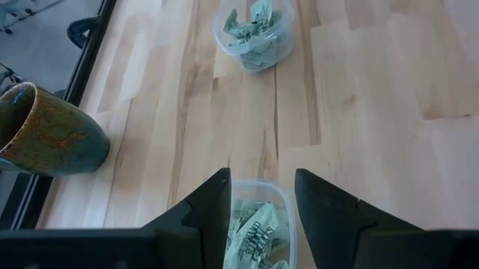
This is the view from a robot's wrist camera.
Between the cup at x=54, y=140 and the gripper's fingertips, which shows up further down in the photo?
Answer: the gripper's fingertips
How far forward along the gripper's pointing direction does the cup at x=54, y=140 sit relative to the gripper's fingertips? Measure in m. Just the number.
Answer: 0.151
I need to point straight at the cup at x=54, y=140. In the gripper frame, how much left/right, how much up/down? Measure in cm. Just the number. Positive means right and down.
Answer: [-21.9, 3.9]
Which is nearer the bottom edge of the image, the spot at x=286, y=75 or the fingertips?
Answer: the fingertips
